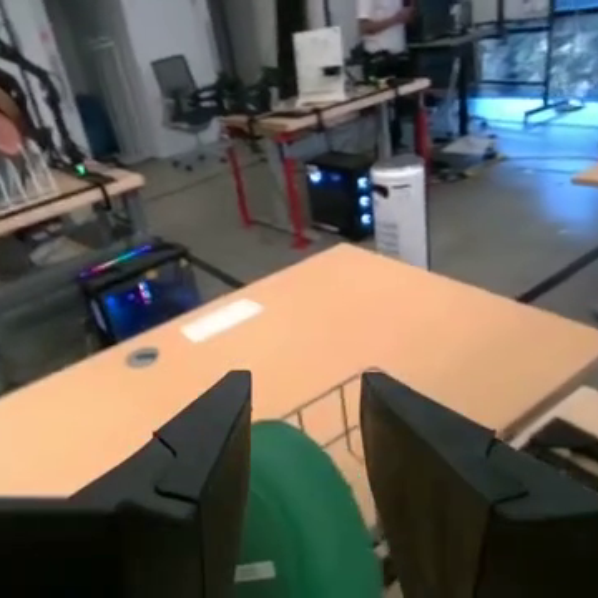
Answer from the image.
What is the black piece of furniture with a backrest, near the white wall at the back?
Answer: An office chair
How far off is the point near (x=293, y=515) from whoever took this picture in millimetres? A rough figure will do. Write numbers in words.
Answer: Four hundred ten millimetres
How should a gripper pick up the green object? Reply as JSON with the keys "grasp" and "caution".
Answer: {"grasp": "Close the fingers on opposite sides of its exposed edge, then lift slowly", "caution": "Avoid catching the wire rack next to it"}
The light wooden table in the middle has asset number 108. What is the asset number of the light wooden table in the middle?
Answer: 108
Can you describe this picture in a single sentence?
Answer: A dark two-fingered gripper is over a green object and a wire rack beside a light wooden table, in a workspace with desks, computers and a person in the background.
